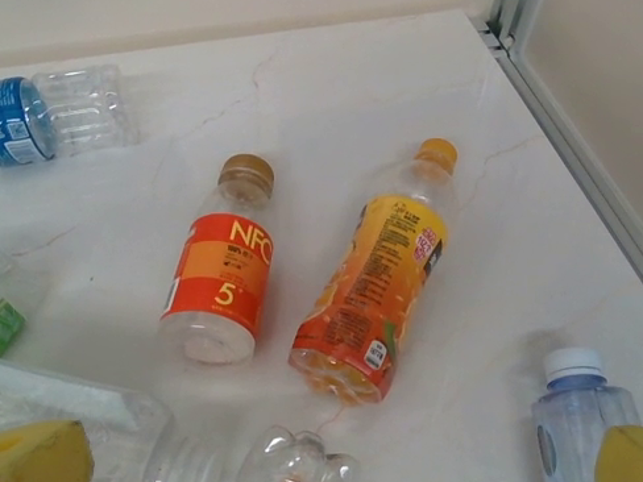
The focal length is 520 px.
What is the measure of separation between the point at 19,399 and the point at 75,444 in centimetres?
20.1

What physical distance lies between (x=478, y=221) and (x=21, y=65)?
454mm

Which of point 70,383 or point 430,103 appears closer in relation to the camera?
point 70,383

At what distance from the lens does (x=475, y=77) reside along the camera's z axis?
510 mm

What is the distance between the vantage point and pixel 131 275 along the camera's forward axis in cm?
37.8

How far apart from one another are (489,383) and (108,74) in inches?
14.36

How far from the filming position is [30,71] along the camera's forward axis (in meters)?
0.507

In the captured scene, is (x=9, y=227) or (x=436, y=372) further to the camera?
(x=9, y=227)

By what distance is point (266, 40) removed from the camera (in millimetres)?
539

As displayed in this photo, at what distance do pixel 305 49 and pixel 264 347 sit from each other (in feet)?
1.061

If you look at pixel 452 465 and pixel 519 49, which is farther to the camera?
pixel 519 49

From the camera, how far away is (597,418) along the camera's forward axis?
0.880ft

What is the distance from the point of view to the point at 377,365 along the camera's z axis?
11.09 inches

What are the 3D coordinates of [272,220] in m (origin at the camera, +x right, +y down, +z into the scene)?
(-0.038, -0.016, 0.407)

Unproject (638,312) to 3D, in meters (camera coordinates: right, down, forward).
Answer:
(0.228, 0.052, 0.362)

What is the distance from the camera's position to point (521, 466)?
30.1 centimetres

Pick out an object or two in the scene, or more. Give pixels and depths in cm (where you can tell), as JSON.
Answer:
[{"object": "orange-label bottle", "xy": [222, 271], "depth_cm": 30.9}, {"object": "white-capped clear bottle", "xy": [581, 436]}, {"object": "blue-label bottle", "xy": [21, 113], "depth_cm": 39.5}, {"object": "yellow-orange bottle", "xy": [377, 278], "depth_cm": 30.8}]

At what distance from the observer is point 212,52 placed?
52.6 centimetres
